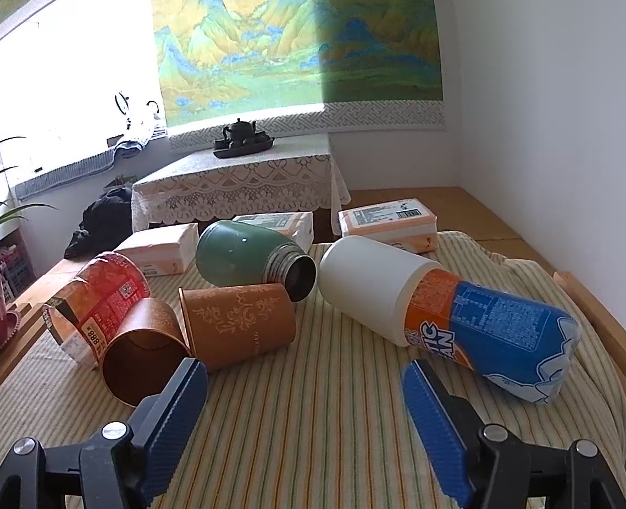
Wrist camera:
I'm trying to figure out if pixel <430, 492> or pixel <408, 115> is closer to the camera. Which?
pixel <430, 492>
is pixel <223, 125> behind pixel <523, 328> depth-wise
yes
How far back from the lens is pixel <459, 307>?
~0.214 m
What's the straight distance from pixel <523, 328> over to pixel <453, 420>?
~0.139 m
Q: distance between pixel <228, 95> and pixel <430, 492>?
~1.767 m
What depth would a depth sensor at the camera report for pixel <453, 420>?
~0.075 m
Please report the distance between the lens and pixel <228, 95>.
~1.558 m
